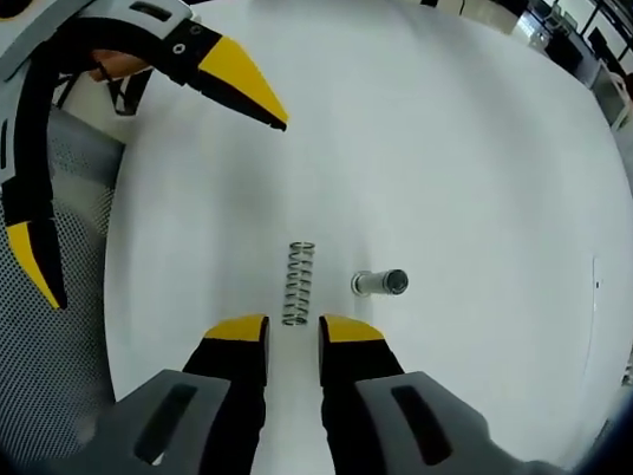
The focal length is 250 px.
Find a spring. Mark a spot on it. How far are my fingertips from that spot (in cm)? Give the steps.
Where the fingertips would meet: at (292, 322), depth ≈ 12.5 cm
Spring: at (300, 251), depth ≈ 15.8 cm
Ahead = object depth − fingertip depth = 15.8 − 12.5 = 3.3 cm
Right of the fingertips ≈ 0.6 cm
Down from the fingertips ≈ -3.4 cm
Total distance = √(ahead² + right² + down²) = √(3.3² + 0.6² + (-3.4)²) = 4.8 cm
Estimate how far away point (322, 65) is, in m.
0.211
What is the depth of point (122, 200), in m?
0.176
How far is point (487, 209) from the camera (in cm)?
15.9
